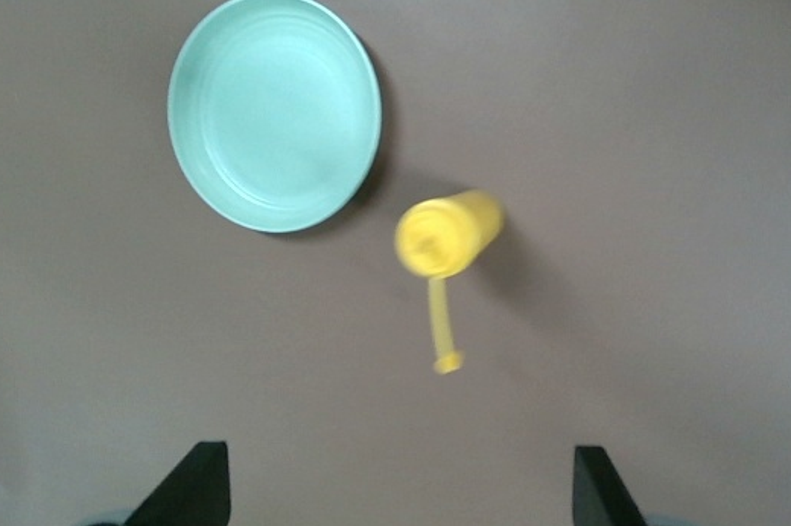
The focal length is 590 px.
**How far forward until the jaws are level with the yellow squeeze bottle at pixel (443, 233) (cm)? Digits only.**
18.3

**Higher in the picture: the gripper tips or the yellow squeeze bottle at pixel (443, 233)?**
the yellow squeeze bottle at pixel (443, 233)

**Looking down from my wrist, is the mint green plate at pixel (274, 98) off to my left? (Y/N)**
Y

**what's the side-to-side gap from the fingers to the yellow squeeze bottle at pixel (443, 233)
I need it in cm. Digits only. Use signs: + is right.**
1.2

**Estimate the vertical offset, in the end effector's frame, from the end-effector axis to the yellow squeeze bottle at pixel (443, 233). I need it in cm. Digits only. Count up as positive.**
4.5

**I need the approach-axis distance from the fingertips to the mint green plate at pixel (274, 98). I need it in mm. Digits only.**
368

